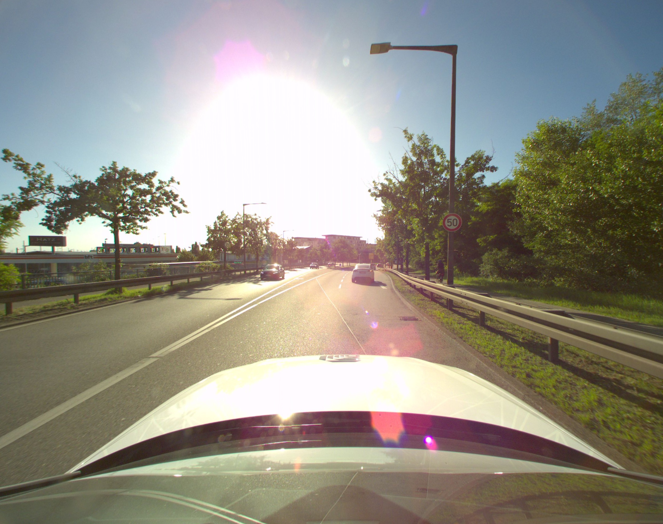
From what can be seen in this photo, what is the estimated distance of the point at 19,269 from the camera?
33.6 feet

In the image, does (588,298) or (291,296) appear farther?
(291,296)

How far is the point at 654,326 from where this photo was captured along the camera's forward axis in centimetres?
518

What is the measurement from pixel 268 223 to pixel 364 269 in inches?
869

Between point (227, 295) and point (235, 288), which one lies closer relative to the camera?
point (227, 295)

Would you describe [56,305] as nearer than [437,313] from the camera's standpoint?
No

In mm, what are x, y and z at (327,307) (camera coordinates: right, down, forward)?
(-308, 1688, 9006)

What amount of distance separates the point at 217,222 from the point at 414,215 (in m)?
18.4

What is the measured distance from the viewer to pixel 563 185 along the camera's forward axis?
437 inches

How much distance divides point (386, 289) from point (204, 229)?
61.5 ft

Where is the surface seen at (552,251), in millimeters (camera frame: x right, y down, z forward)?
(9662, -403, 11097)

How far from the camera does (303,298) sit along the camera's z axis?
11.2 metres

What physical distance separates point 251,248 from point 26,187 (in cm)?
2649

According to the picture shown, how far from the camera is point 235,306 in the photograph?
29.8ft

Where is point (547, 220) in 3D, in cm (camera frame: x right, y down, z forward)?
(976, -182, 1145)

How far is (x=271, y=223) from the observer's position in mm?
37005

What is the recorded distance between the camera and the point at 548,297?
9392mm

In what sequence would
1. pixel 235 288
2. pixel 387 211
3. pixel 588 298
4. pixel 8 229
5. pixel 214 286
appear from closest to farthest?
pixel 588 298 → pixel 8 229 → pixel 235 288 → pixel 214 286 → pixel 387 211

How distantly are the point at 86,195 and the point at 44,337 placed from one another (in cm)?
830

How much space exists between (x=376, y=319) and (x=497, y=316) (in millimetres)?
3224

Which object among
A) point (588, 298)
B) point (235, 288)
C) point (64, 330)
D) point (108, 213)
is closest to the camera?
point (64, 330)

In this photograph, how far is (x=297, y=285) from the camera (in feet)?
58.4

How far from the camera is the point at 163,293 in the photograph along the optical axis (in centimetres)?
1254
